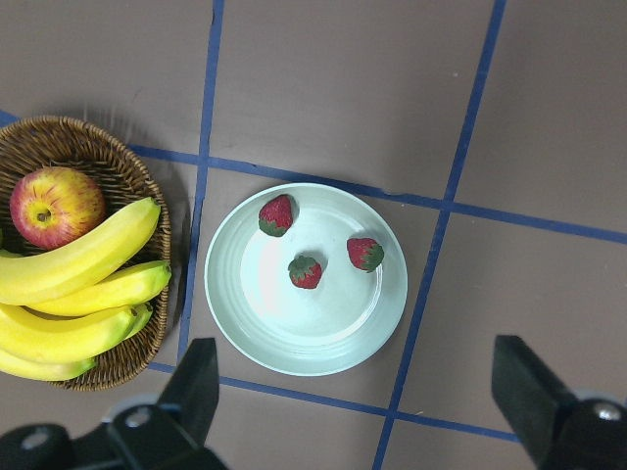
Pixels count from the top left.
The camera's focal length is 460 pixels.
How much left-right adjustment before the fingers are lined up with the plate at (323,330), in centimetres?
Just about 1.6 centimetres left.
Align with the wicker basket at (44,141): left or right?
The wicker basket at (44,141)? left.
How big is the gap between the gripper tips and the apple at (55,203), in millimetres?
The gap is 338 millimetres.
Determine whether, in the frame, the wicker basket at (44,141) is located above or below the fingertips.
The wicker basket at (44,141) appears above the fingertips in the frame.
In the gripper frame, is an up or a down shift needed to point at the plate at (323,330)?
Go down.
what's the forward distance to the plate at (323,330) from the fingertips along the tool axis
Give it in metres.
0.292 metres more.
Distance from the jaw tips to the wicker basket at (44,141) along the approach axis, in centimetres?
Close to 28.2 centimetres.
